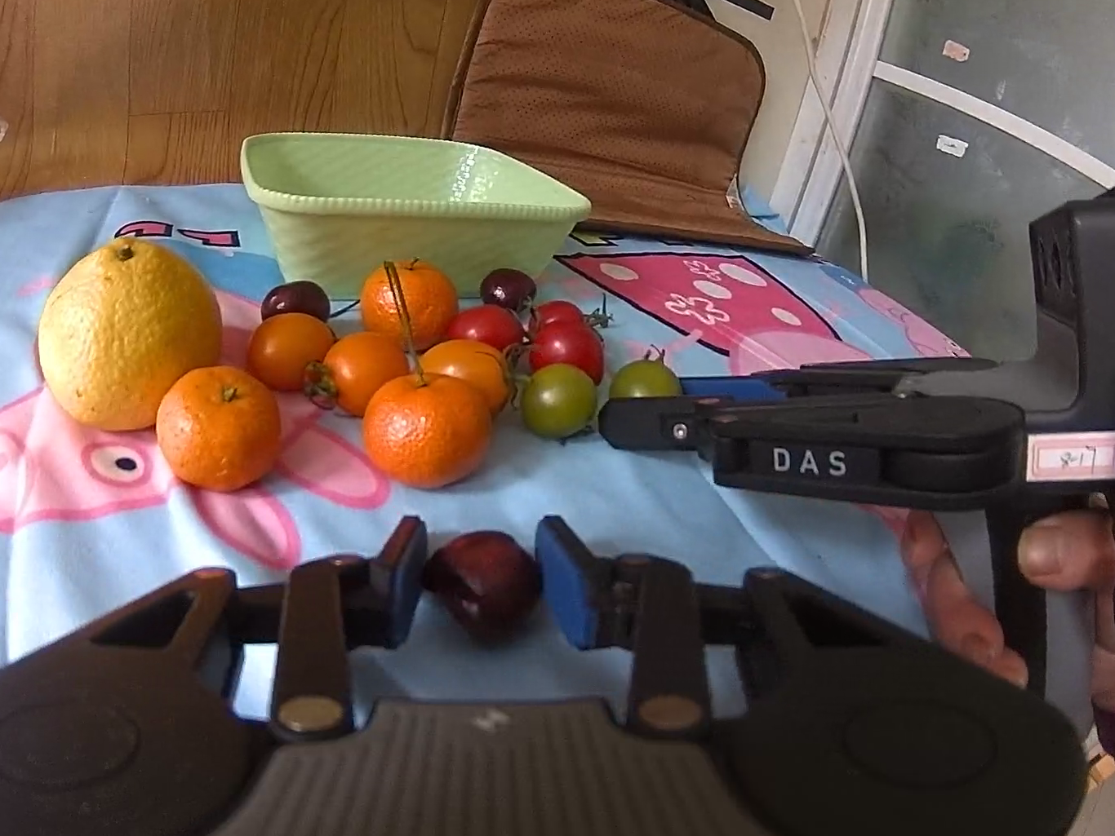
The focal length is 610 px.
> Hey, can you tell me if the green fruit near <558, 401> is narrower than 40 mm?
Yes
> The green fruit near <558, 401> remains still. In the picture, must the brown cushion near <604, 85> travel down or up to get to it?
down
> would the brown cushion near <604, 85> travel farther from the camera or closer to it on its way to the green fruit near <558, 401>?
closer
